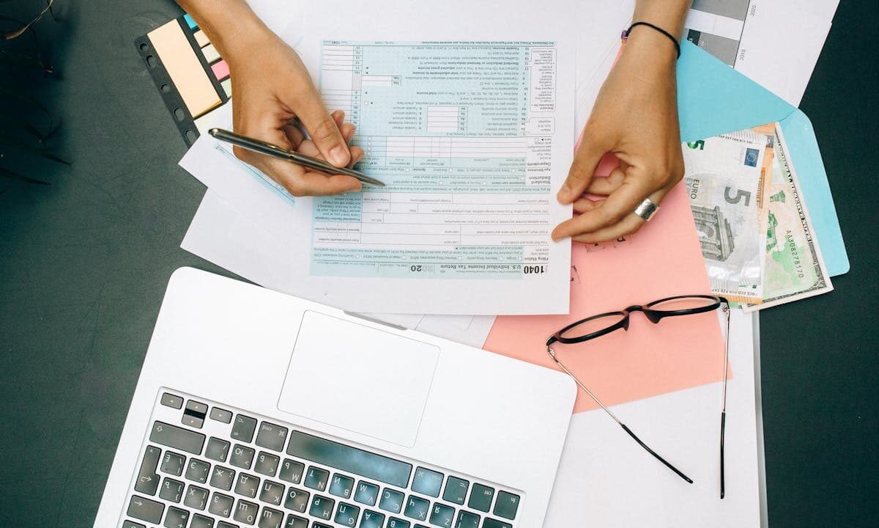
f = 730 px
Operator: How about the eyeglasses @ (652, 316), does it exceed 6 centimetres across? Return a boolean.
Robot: true
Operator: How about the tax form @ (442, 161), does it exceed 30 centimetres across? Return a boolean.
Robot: false
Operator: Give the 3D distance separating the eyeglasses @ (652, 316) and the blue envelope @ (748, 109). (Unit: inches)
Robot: 7.2 inches
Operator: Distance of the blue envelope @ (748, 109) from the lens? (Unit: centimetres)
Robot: 58.0 centimetres
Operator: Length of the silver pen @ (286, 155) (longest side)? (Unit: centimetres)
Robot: 12.3 centimetres
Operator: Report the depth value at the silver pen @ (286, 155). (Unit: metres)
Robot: 0.497 metres
